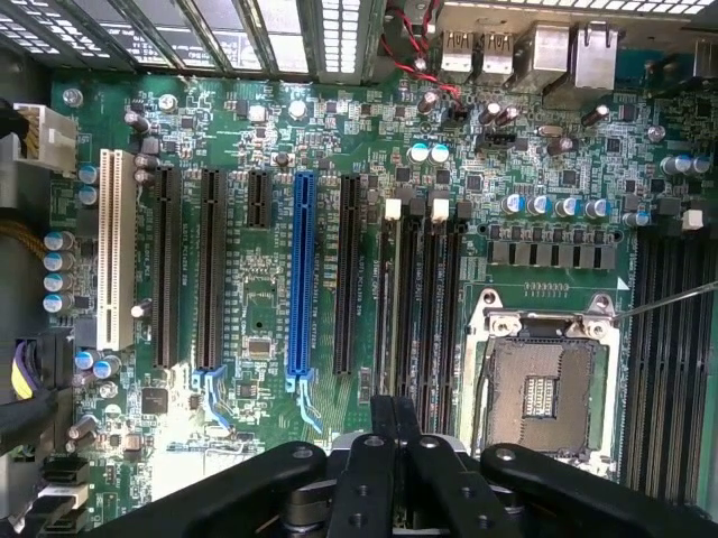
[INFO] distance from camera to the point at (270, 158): 0.20 metres
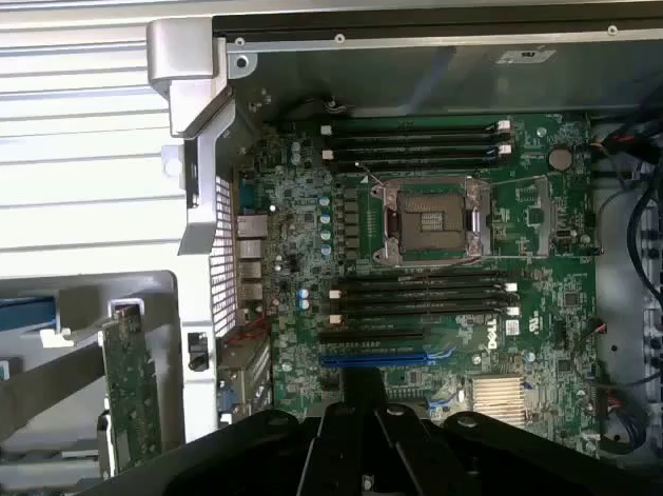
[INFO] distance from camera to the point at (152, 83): 0.21 metres
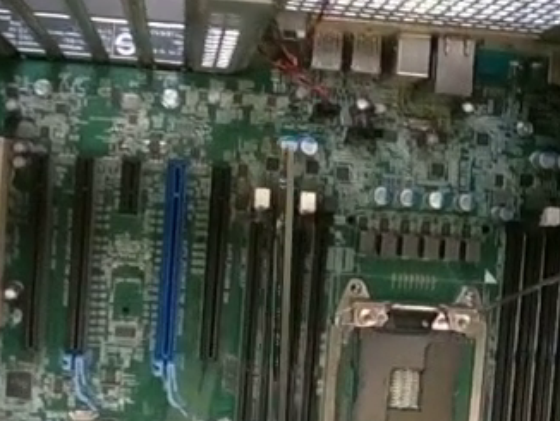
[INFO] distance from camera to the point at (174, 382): 0.31 metres
